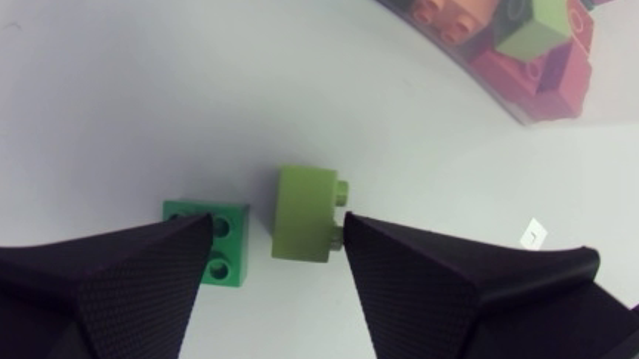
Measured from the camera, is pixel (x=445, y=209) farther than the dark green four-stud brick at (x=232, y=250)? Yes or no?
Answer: yes
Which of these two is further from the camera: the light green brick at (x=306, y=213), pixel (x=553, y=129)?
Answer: pixel (x=553, y=129)
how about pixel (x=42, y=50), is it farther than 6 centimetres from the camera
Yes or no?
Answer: yes
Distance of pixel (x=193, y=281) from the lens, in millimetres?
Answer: 104 millimetres
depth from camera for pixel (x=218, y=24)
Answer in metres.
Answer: 0.138 metres
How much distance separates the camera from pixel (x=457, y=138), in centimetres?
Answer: 14.7 centimetres
